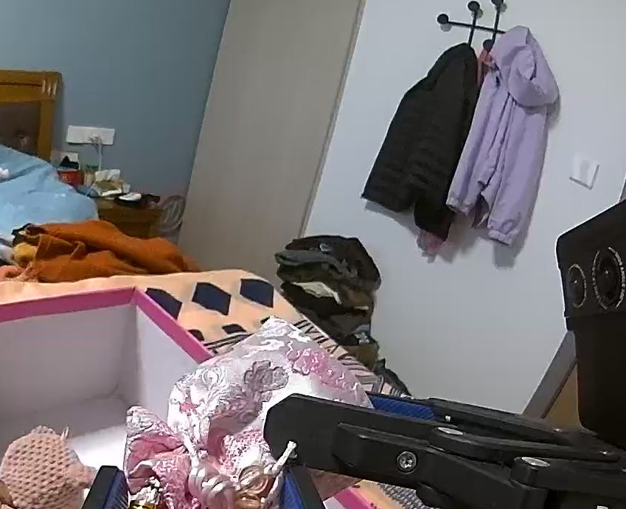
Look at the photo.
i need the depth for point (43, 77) 171 cm
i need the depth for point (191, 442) 11 cm
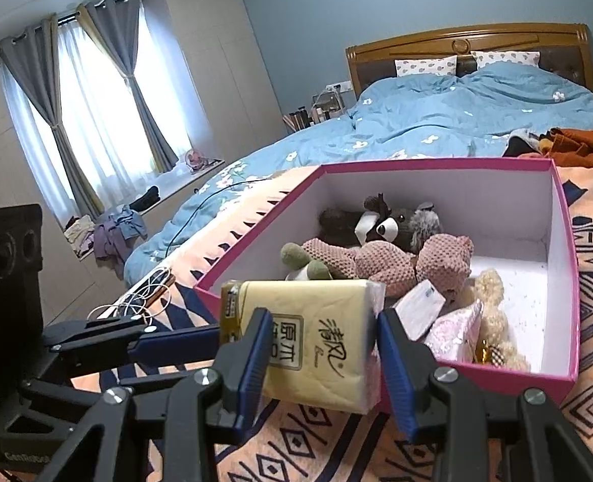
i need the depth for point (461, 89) 124 cm
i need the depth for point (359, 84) 215 cm
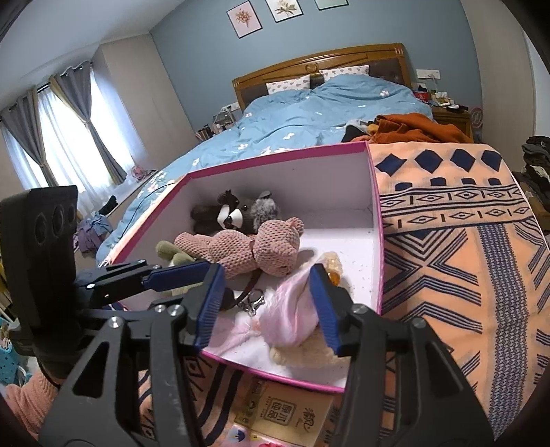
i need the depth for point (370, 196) 26 cm
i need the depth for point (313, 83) 158 cm
